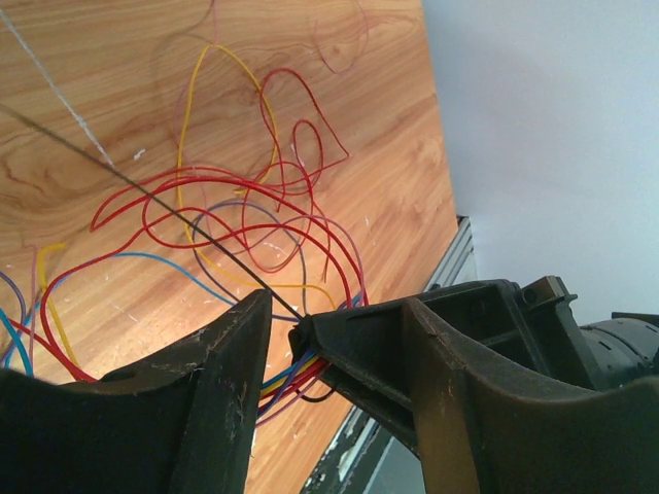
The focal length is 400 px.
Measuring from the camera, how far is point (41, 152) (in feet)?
0.694

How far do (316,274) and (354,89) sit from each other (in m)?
0.217

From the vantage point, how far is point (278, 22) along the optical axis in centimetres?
35.3

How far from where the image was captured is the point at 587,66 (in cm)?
58.1

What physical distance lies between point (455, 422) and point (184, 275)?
249 mm

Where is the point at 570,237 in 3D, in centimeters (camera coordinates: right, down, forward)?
(43.2, -2.5, 73.2)

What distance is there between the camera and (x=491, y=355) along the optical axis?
89 mm

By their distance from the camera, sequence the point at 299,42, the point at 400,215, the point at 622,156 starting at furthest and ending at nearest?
the point at 622,156 > the point at 400,215 > the point at 299,42

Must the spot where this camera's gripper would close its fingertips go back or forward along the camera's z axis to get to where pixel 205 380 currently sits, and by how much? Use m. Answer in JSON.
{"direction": "back", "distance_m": 0.073}

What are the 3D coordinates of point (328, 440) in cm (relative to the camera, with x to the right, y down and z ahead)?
(-0.8, 21.3, 44.7)

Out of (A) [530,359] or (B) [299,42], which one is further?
(B) [299,42]

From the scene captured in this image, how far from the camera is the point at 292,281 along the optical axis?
38.5 cm

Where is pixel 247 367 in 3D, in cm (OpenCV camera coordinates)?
(-2.5, 3.3, 11.2)

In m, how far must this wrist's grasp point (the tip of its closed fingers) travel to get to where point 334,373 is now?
0.026

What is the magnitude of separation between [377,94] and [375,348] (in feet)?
1.409

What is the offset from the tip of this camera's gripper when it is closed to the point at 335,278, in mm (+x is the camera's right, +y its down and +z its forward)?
(0, 12, 293)

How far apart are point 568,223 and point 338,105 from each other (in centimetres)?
52.0

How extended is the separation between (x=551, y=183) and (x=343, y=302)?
1.546 ft

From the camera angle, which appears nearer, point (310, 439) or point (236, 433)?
point (236, 433)

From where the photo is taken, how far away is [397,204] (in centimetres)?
56.1

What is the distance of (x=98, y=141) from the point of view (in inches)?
9.25

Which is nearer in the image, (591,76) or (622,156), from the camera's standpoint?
(591,76)

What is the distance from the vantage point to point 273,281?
0.363 metres

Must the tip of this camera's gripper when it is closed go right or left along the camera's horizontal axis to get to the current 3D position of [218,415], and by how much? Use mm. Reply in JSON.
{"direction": "left", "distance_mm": 24}

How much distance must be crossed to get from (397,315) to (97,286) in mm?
188

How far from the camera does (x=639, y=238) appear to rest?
0.680 m

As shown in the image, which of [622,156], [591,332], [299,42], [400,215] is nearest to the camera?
[591,332]
